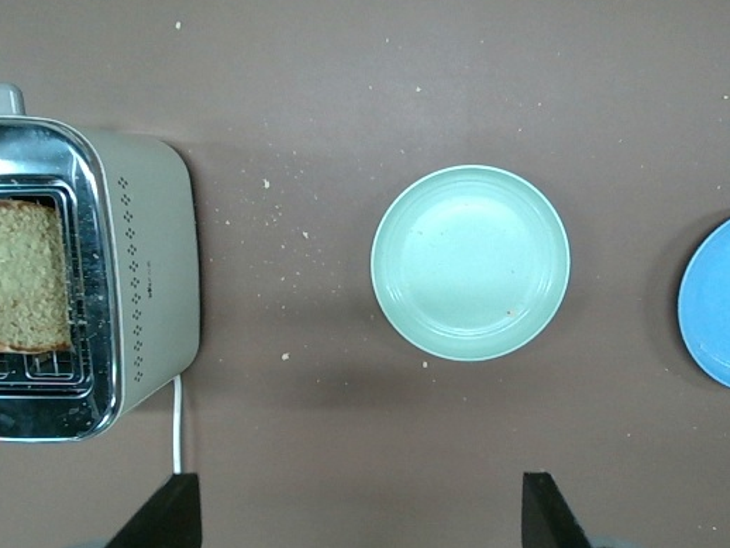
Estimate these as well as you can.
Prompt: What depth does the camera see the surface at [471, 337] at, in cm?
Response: About 56.6 centimeters

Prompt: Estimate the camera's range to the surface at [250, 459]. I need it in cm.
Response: About 61.9 centimeters

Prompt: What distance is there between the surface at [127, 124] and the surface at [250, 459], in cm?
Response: About 38.3 centimeters

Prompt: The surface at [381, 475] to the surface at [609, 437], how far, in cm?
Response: About 25.5 centimeters

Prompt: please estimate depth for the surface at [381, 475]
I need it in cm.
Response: About 60.8 centimeters

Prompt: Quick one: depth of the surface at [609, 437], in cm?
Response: About 57.8 centimeters

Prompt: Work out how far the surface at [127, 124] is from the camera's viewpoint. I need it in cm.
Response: About 57.5 centimeters

